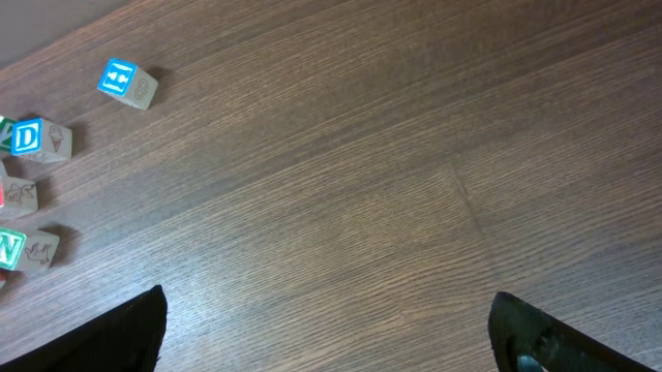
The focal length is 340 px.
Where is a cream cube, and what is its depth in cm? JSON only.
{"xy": [28, 248], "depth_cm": 27.6}
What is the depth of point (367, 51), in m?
0.29
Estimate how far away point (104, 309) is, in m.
0.28
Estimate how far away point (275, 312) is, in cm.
25.8
